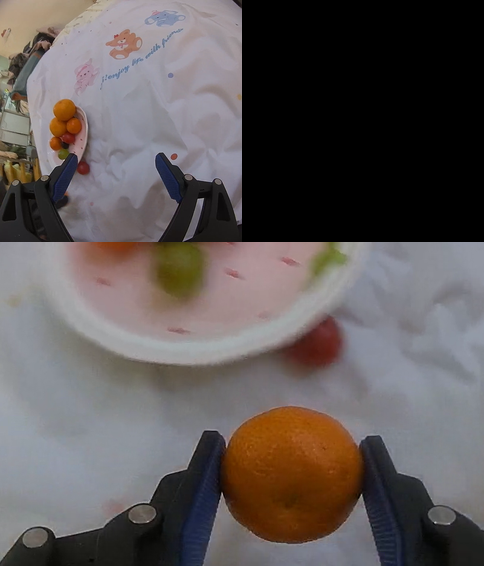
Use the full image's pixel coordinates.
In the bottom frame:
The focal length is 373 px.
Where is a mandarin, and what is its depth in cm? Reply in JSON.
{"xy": [292, 472], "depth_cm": 9.7}
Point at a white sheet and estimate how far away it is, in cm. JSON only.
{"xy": [470, 386], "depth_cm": 20.3}
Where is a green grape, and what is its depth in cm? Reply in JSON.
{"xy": [177, 265], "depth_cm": 18.2}
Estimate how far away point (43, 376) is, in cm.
16.8
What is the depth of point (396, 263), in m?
0.228
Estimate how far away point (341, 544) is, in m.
0.170
